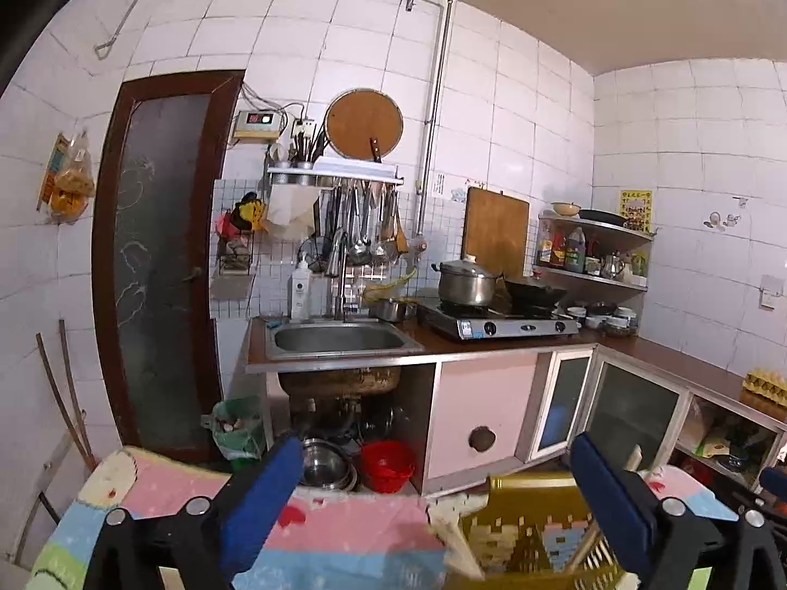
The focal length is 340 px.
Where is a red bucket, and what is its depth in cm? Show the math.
Pixel: (386, 466)
Edges: (360, 466), (416, 466)
Apparent size = 416 - 360 = 56 px
True size ~ 22.4 cm
Depth = focal length * true size / apparent size = 340 * 22.4 / 56 = 136.0 cm
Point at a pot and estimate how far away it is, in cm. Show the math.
Pixel: (468, 281)
Edges: (439, 279), (495, 283)
Apparent size = sqrt((495 - 439)**2 + (283 - 279)**2) = 56 px
True size ~ 23.0 cm
Depth = focal length * true size / apparent size = 340 * 23.0 / 56 = 139.6 cm
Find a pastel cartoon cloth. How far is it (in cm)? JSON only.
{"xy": [337, 547], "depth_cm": 33.0}
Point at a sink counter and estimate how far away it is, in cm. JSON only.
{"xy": [337, 341], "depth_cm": 115.4}
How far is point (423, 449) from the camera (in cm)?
126.1
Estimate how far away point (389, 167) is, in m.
1.374
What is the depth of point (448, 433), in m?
1.326
